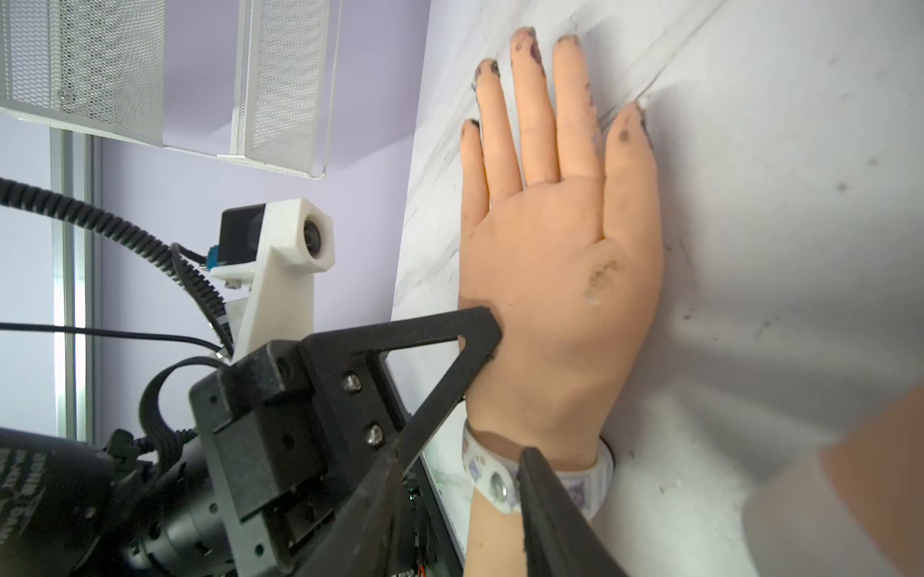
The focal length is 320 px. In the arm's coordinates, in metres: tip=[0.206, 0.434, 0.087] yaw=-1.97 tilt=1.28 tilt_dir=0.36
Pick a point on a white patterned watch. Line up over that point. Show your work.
White patterned watch: pixel (492, 471)
Going straight down, the gripper lands at: (582, 456)
Offset right in the image ~ -0.020 m
Offset up in the image ~ -0.007 m
Image right, in the arm's axes = (cos(yaw), sin(yaw)) = (cos(-1.97), sin(-1.97)) = (-0.389, -0.921)
Image up, in the arm's axes = (-sin(yaw), cos(yaw)) = (0.921, -0.389)
Move = offset right * image right + offset up * image up = -0.020 * (-0.389, -0.921) + (-0.007) * (0.921, -0.389) = (0.001, 0.021) m
New position = tip + move = (0.206, 0.434) + (0.001, 0.021) = (0.207, 0.455) m
Length of the move = sqrt(0.001**2 + 0.021**2) = 0.021 m
Lined up already (within 0.02 m)? 0.021 >= 0.02, so no
